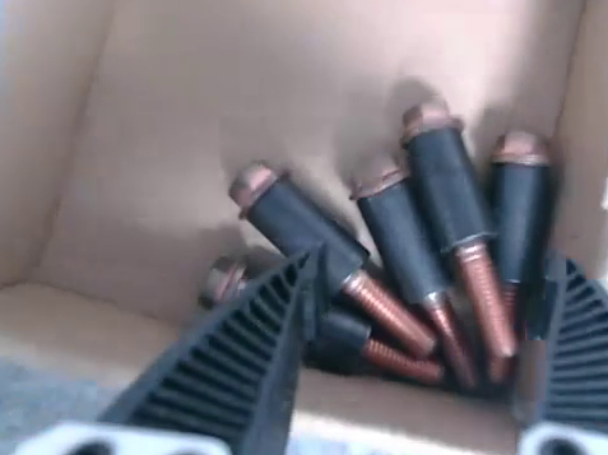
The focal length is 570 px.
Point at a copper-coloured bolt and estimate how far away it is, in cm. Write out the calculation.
Position in the image: (360, 287)
Edges: (350, 277), (431, 352)
Size in pixels = √((431 - 350)² + (352 - 277)²) = 110 px
Real size ≈ 3.2 cm
Depth = focal length × real size / size in pixels = 570 × 3.2 / 110 = 16.6 cm
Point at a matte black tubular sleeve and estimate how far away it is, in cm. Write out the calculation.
Position in the image: (445, 181)
Edges: (426, 131), (467, 242)
Size in pixels = √((467 - 426)² + (242 - 131)²) = 118 px
Real size ≈ 3.5 cm
Depth = focal length × real size / size in pixels = 570 × 3.5 / 118 = 16.9 cm
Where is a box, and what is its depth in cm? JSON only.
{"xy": [218, 9], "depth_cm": 18.9}
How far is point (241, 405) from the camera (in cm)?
8.3
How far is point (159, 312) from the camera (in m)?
0.18
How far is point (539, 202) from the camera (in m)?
0.17
